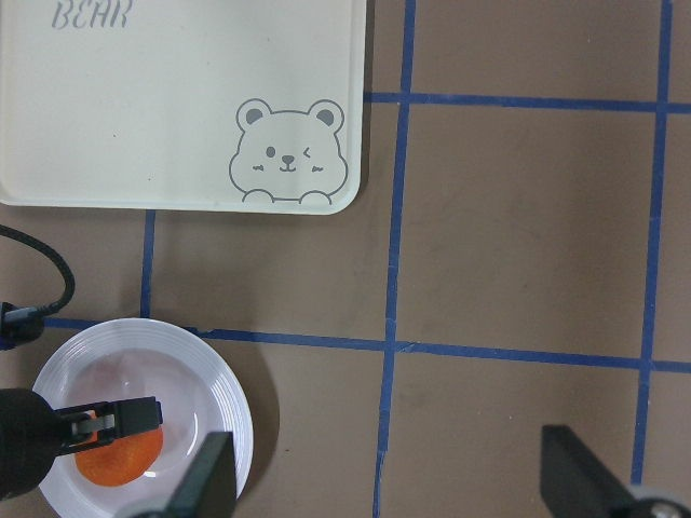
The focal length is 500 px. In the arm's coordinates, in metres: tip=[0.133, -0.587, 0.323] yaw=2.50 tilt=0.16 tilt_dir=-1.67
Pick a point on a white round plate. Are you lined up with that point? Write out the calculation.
White round plate: at (125, 358)
Going straight down, the gripper lands at: (390, 334)
Offset right in the image ≈ -0.255 m
Offset up in the image ≈ -0.020 m
Image right, in the arm's axes = (cos(yaw), sin(yaw)) = (cos(2.50), sin(2.50)) = (-0.801, 0.598)
Image up, in the arm's axes = (-sin(yaw), cos(yaw)) = (-0.598, -0.801)
Move = offset right * image right + offset up * image up = -0.255 * (-0.801, 0.598) + (-0.020) * (-0.598, -0.801) = (0.216, -0.136) m
Target = tip + move = (0.133, -0.587) + (0.216, -0.136) = (0.349, -0.723) m
Length of the move = sqrt(0.216^2 + (-0.136)^2) = 0.255 m
Lined up (within 0.02 m)? 0.255 >= 0.02, so no
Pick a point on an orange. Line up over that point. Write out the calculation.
Orange: at (113, 464)
Going straight down, the gripper lands at: (390, 334)
Offset right in the image ≈ -0.240 m
Offset up in the image ≈ -0.103 m
Image right, in the arm's axes = (cos(yaw), sin(yaw)) = (cos(2.50), sin(2.50)) = (-0.801, 0.598)
Image up, in the arm's axes = (-sin(yaw), cos(yaw)) = (-0.598, -0.801)
Move = offset right * image right + offset up * image up = -0.240 * (-0.801, 0.598) + (-0.103) * (-0.598, -0.801) = (0.254, -0.061) m
Target = tip + move = (0.133, -0.587) + (0.254, -0.061) = (0.387, -0.648) m
Length of the move = sqrt(0.254^2 + (-0.061)^2) = 0.261 m
Already lined up (within 0.02 m)? 0.261 >= 0.02, so no
